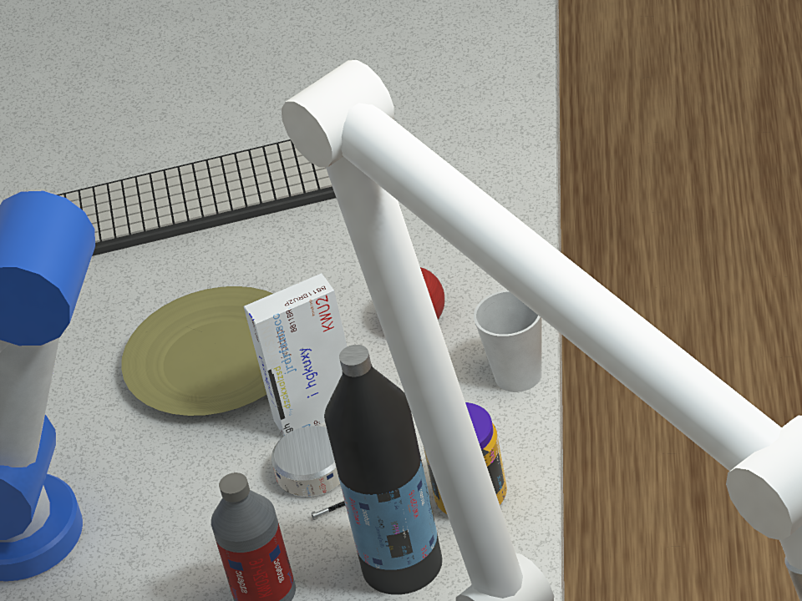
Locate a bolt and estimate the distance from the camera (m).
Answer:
(327, 510), 2.716 m

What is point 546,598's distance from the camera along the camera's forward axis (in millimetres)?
2424

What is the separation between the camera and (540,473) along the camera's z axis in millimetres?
2717

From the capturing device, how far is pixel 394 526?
2547 mm

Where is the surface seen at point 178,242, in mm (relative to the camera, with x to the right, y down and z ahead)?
(-283, -74, 3120)

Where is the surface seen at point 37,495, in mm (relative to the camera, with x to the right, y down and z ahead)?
(-396, 212, 2672)

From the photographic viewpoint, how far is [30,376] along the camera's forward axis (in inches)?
100.12

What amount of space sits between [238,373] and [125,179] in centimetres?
42.3

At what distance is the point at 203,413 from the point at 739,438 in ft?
3.540

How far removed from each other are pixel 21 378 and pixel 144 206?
65.2 centimetres

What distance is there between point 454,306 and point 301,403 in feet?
0.838

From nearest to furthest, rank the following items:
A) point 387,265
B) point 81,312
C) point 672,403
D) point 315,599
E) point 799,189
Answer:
point 672,403
point 387,265
point 315,599
point 81,312
point 799,189

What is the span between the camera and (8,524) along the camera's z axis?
8.757 feet

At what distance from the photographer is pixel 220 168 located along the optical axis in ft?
10.477

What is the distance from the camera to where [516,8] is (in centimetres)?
338.7

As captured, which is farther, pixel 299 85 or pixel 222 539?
pixel 299 85

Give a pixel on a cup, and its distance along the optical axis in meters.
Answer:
(510, 340), 2.752 meters

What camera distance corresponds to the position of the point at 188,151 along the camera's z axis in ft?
10.694

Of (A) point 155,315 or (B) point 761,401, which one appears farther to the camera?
(B) point 761,401
